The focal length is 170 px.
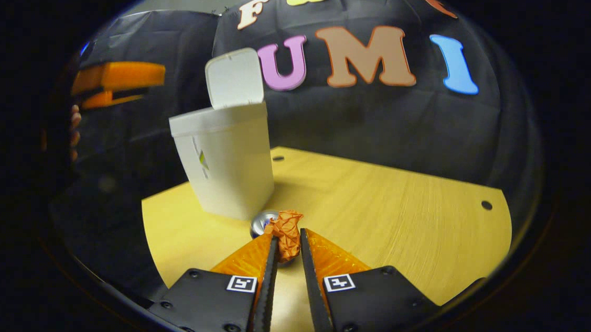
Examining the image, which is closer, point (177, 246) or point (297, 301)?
point (297, 301)

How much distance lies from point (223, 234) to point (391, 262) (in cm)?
30.6

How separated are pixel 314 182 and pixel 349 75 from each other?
45.5 cm

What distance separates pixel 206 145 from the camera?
259 mm

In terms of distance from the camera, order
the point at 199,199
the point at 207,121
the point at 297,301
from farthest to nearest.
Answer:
1. the point at 199,199
2. the point at 207,121
3. the point at 297,301

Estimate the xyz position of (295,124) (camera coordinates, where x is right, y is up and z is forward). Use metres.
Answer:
(0.002, 0.217, 0.771)

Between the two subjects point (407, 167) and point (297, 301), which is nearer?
point (297, 301)

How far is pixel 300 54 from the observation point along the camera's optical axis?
587 mm

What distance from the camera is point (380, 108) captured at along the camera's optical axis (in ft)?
1.72

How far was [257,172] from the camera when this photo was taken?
0.35 m

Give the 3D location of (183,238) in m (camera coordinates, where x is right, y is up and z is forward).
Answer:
(-0.227, -0.163, 0.266)

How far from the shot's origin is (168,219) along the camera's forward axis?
1.048ft

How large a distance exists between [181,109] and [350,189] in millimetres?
1075

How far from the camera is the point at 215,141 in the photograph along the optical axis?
0.833 ft

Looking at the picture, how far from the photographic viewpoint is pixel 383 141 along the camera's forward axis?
1.877ft

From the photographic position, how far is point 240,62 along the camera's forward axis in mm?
340

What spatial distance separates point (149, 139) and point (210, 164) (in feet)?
2.69

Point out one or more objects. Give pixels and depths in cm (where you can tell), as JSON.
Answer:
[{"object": "silvery pop can", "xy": [261, 222]}, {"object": "white plastic desktop bin", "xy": [226, 165], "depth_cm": 27.4}]
